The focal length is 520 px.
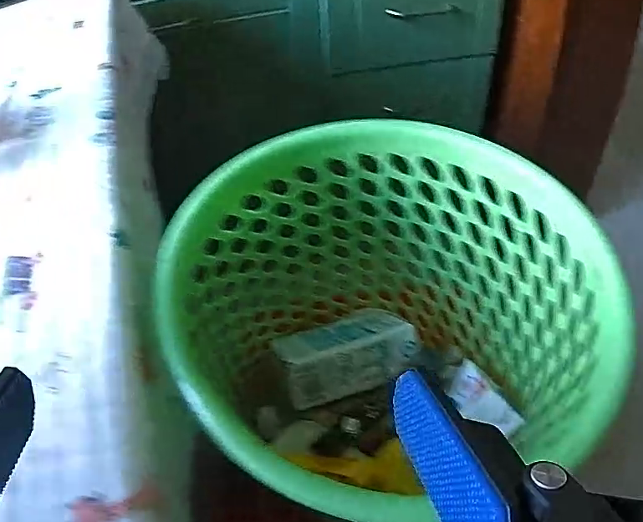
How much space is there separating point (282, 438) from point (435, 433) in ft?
0.952

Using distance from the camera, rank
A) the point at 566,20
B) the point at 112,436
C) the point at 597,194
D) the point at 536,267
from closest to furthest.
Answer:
1. the point at 112,436
2. the point at 536,267
3. the point at 566,20
4. the point at 597,194

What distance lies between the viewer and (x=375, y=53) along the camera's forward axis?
89.3 centimetres

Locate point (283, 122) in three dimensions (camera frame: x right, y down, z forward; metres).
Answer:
(-0.067, -0.260, 0.942)

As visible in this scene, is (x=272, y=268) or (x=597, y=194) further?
(x=597, y=194)

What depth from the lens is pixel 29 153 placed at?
0.317 metres

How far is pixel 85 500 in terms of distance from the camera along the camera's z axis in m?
0.168

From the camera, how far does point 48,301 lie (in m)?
0.232

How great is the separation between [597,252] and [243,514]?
358 millimetres

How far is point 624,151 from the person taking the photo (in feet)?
5.338

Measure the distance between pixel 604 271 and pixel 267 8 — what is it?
0.688 meters

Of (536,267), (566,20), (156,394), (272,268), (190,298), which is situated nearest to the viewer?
(156,394)

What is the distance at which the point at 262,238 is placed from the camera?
0.362 meters

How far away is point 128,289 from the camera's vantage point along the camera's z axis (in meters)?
0.245

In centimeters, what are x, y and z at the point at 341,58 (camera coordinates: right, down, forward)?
(4.7, -36.0, 87.9)

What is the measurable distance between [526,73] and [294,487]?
1011 mm

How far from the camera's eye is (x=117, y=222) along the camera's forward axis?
27.4cm

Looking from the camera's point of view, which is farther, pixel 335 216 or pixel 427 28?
pixel 427 28

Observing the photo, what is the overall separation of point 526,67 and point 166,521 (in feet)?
3.440

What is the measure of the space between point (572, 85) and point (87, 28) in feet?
3.027

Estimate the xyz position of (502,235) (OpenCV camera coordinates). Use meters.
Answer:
(0.134, -0.017, 0.362)

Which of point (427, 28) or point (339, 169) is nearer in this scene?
point (339, 169)

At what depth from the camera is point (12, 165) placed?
12.12 inches
